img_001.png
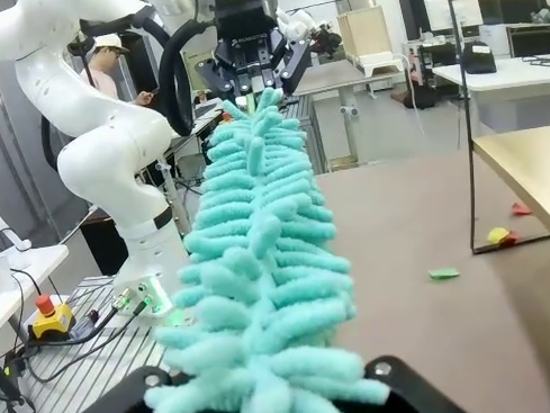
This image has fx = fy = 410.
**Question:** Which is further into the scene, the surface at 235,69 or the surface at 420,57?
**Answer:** The surface at 420,57, I'd say.

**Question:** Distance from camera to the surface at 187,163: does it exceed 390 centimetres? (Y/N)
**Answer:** N.

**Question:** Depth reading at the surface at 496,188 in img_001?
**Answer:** It's roughly 65.6 centimetres from the lens.

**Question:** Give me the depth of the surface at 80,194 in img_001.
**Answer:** The depth is 65.3 centimetres.

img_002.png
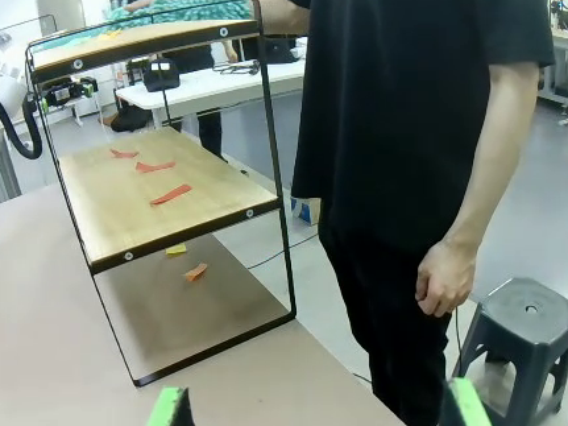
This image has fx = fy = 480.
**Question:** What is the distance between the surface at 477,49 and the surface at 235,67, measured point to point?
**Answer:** The distance is about 199.1 centimetres.

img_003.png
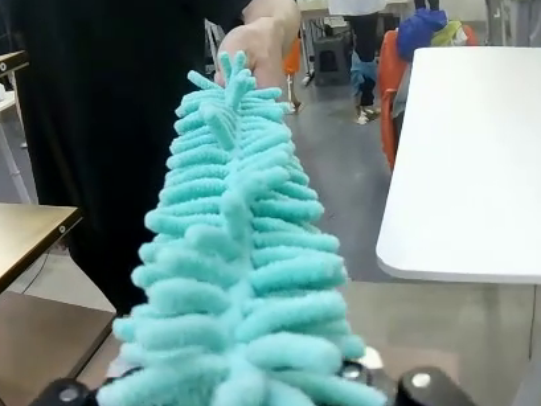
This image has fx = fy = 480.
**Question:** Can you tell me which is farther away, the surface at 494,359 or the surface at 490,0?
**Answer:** Probably the surface at 490,0.

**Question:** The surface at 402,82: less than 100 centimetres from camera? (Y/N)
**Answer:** N.

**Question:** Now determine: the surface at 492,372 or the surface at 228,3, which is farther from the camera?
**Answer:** The surface at 492,372 is further away.

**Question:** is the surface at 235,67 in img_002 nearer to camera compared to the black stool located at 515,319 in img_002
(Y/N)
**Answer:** N.

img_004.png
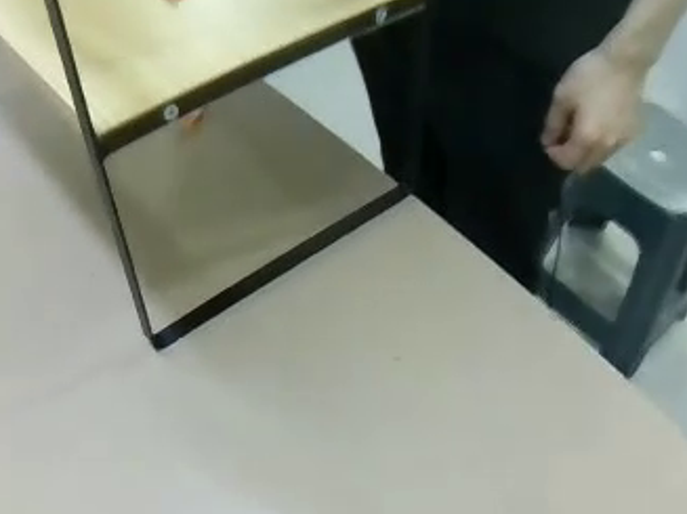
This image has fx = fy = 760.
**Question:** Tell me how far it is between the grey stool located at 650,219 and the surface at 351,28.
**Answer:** About 90.1 centimetres.

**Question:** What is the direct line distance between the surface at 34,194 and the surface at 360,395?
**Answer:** 28.1 centimetres

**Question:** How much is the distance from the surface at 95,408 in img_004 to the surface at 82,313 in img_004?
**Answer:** It comes to 6.9 centimetres.

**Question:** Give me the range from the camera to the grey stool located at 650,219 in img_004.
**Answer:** That's 114.5 centimetres.

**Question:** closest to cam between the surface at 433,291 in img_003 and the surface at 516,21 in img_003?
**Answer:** The surface at 433,291 in img_003 is nearer.

